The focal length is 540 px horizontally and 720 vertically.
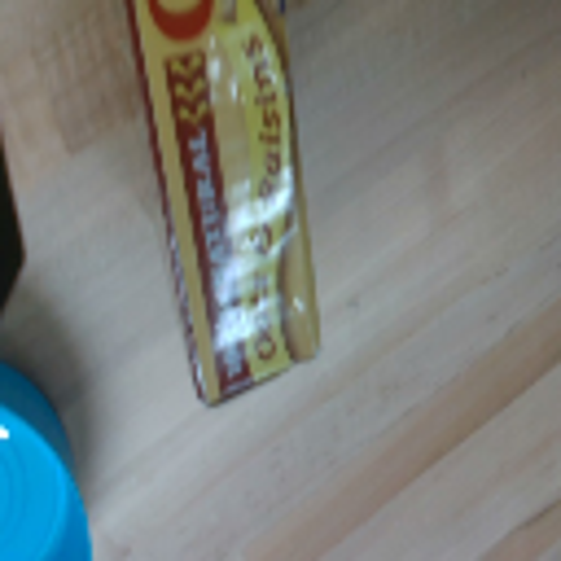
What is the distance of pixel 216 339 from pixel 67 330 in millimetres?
135

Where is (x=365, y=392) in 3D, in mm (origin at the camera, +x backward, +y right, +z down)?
(-309, 48, 48)

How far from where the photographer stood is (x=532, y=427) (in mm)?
355

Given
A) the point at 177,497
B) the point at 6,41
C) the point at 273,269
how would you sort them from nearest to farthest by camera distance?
the point at 273,269
the point at 6,41
the point at 177,497

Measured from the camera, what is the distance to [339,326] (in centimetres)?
29.3

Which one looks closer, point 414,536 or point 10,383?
point 10,383

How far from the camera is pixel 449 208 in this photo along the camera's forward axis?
0.294 m

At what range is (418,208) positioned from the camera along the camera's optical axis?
28.8 centimetres

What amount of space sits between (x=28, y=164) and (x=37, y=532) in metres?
0.138

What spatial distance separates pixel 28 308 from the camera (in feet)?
0.799

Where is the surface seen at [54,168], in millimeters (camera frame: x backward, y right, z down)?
(-227, -94, -34)

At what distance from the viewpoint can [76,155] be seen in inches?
9.04

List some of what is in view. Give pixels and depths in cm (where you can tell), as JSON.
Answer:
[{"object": "nutrition bar", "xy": [247, 199]}, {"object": "blue bowl", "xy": [37, 471], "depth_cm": 26.2}]

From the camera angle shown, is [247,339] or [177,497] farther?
[177,497]

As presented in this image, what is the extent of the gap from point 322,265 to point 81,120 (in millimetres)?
124

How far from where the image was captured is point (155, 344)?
0.265 m

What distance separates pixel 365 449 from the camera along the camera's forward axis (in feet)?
1.047

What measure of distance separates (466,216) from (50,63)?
0.700ft
